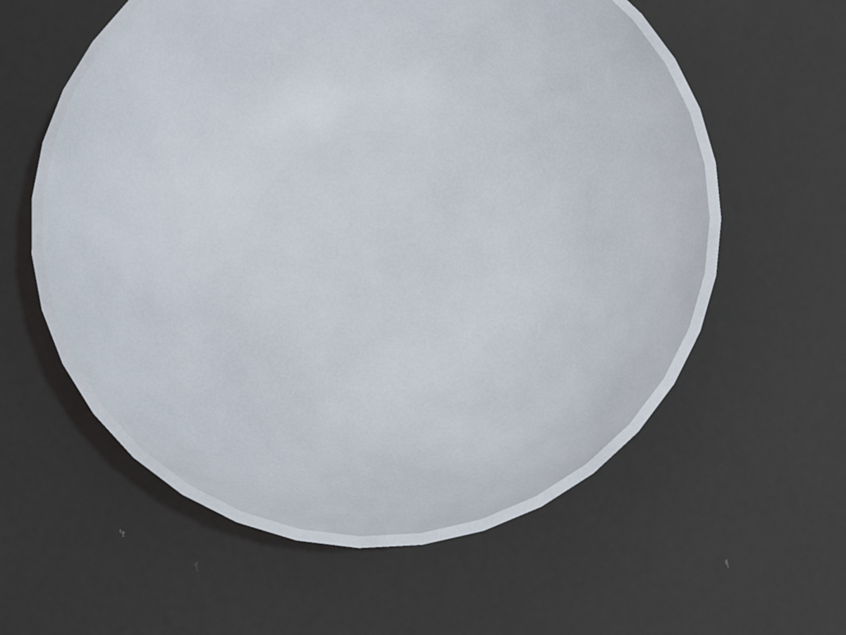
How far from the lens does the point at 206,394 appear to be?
0.604 meters

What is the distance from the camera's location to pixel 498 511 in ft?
1.840

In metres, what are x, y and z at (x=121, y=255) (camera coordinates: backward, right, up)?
(-0.609, -0.085, 0.017)

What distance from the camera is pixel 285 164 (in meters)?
0.635

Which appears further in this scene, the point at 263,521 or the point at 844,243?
the point at 844,243

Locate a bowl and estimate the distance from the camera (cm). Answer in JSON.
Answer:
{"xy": [375, 252], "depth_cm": 62.6}

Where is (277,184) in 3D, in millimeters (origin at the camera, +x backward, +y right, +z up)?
(-633, -43, 39)

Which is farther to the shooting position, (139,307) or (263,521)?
(139,307)

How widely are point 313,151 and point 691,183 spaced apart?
115 mm

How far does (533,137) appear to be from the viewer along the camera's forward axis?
24.86 inches

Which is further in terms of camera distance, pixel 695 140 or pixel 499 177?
pixel 499 177

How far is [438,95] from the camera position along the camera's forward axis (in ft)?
2.095

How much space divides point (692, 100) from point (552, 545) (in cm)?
12.9

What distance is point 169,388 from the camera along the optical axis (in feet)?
1.962

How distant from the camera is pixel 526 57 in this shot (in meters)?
0.628

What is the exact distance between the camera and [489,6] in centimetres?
62.6

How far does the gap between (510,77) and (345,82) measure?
1.93 inches

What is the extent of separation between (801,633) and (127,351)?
20.1 centimetres
